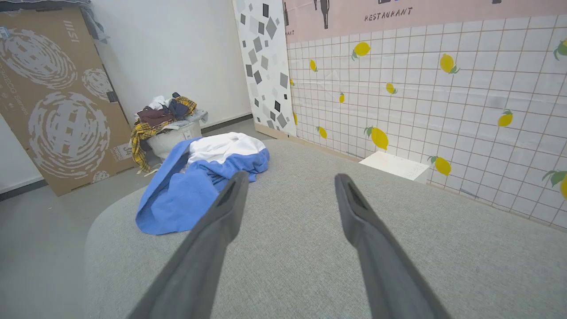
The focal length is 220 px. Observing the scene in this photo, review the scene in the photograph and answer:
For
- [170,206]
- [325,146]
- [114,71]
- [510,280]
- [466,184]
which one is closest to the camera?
[510,280]

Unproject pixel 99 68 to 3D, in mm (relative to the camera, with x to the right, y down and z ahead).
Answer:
(-1079, -525, 1241)

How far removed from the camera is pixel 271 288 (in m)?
0.244

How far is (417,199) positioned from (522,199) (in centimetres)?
59.6

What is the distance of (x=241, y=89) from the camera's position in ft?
6.985

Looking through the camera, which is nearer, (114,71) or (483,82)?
(483,82)

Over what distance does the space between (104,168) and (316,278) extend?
68.39 inches

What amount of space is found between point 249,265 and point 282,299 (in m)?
0.063

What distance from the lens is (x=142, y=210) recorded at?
37.8cm

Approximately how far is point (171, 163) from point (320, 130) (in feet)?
3.058

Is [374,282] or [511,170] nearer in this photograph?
[374,282]

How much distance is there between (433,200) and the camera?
34.2 cm

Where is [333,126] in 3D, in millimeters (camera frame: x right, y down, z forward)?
(261, -170, 1152)

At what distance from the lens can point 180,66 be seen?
5.723 ft

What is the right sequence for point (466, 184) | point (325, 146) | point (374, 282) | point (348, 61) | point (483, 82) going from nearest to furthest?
point (374, 282)
point (483, 82)
point (466, 184)
point (348, 61)
point (325, 146)

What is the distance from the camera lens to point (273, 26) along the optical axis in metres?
1.224

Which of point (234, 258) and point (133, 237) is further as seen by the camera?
point (133, 237)

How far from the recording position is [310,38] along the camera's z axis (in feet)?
3.465

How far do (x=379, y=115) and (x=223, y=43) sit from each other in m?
1.565

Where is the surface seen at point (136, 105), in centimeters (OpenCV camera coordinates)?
(-112.6, -40.6, 164.1)

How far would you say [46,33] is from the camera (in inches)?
41.30

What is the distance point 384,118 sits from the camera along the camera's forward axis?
91.4cm

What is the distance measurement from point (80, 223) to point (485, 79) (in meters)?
1.764
